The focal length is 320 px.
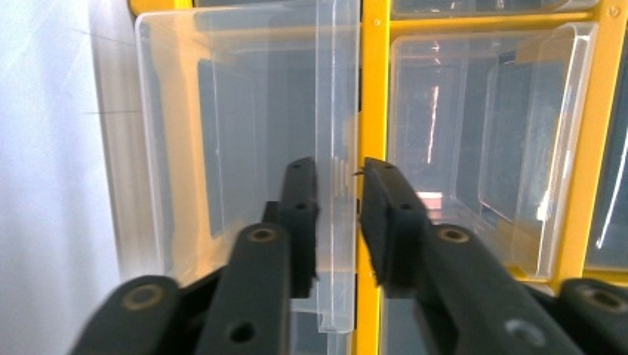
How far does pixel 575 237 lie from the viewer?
15.0 cm

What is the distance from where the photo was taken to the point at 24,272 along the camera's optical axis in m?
0.105

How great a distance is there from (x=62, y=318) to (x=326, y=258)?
0.104m

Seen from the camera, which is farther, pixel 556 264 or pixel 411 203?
pixel 556 264

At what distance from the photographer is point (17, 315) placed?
10.4 centimetres

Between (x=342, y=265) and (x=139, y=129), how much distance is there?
0.126 m

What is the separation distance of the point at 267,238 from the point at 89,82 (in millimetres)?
114

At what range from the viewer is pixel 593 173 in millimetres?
143

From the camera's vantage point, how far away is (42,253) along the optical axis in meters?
0.111

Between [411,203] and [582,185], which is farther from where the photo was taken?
[582,185]

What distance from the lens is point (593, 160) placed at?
14.2cm

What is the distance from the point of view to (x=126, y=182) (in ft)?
0.495

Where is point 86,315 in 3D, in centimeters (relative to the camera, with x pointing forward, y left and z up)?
(13.0, 9.2, -5.6)

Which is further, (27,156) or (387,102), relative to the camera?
(387,102)

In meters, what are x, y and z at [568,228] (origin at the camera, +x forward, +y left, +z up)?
(0.149, -0.119, -0.024)

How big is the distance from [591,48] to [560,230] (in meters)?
0.082

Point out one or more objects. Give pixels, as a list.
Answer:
- clear drawer (222,148)

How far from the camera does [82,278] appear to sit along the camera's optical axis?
127 millimetres
